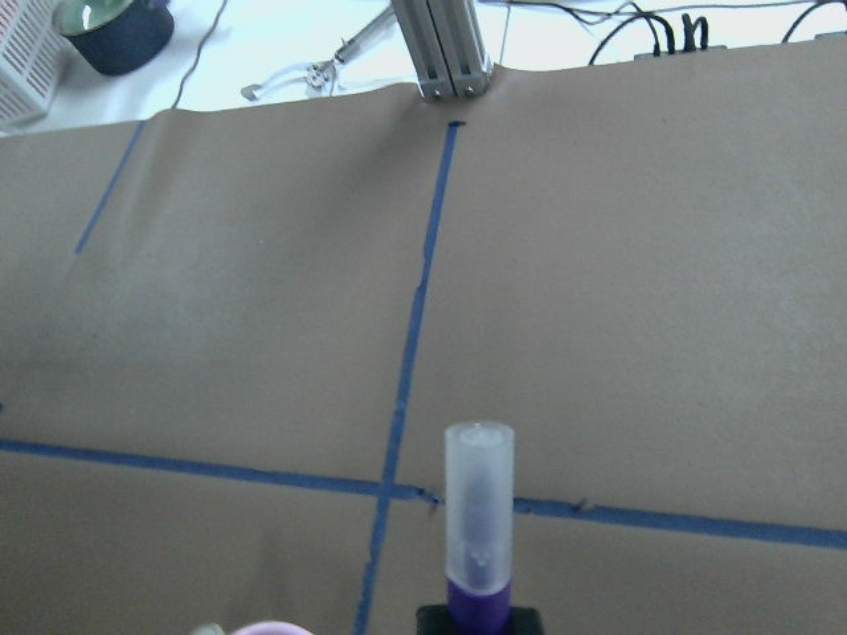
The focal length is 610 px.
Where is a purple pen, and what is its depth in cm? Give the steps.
Position in the image: (479, 529)
Edge pixels: (445, 528), (512, 528)
Apparent size = 512 - 445 = 67 px
Physical size ~ 1.7 cm
Depth = focal length * physical size / apparent size = 610 * 1.7 / 67 = 15.5 cm
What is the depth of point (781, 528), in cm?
34.1
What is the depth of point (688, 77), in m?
0.521
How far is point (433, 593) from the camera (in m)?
0.378
